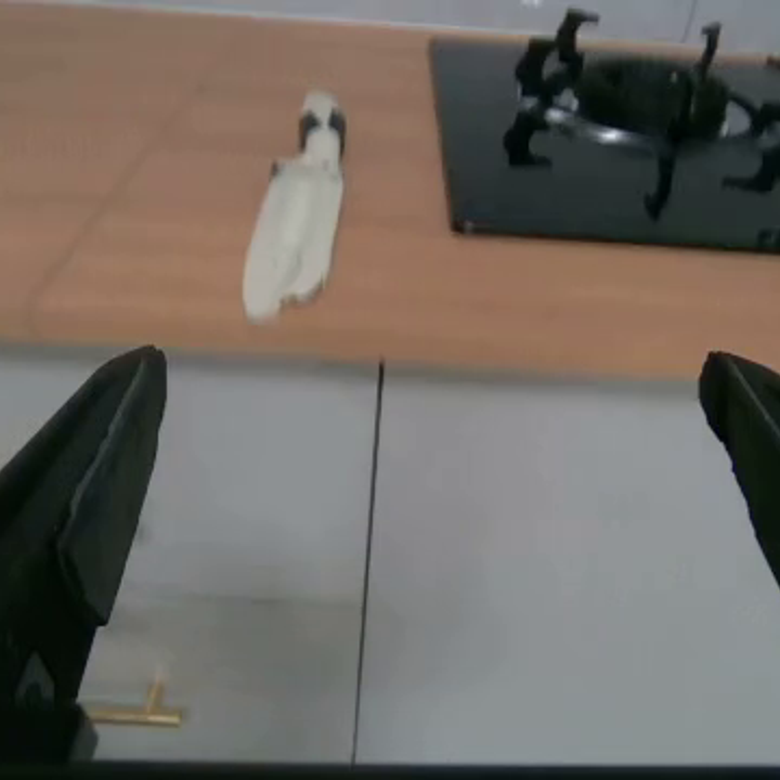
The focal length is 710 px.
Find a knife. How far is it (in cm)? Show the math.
Pixel: (297, 206)
Opposite edges: (266, 199), (339, 220)
Apparent span = √((339 − 266)² + (220 − 199)²) = 76 px
Physical span ≈ 3.8 cm
Depth = focal length × physical span / apparent span = 710 × 3.8 / 76 = 35.5 cm
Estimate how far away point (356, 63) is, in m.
0.62
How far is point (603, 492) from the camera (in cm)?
35.8
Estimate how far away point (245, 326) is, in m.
0.29
